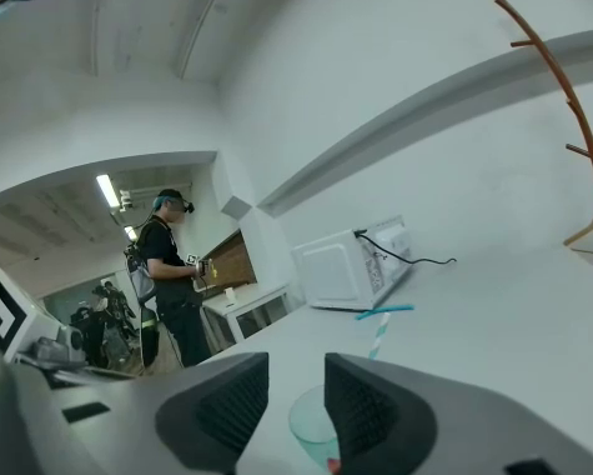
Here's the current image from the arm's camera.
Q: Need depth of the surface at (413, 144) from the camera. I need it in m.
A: 0.83 m
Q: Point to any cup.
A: (310, 425)
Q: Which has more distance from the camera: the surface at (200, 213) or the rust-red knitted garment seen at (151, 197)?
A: I don't see any rust-red knitted garment in this image.
